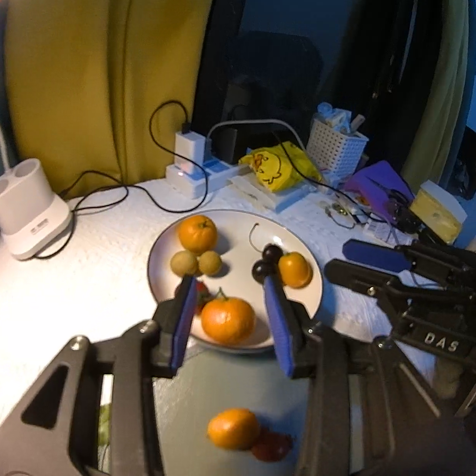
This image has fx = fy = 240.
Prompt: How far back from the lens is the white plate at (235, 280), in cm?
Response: It's 24.2 centimetres away.

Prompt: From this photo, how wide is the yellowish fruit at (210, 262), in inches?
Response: Close to 0.9 inches.

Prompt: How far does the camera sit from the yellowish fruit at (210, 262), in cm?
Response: Around 22.8 centimetres.

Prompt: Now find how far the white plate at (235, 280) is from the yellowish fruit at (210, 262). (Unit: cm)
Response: They're about 3.6 centimetres apart.

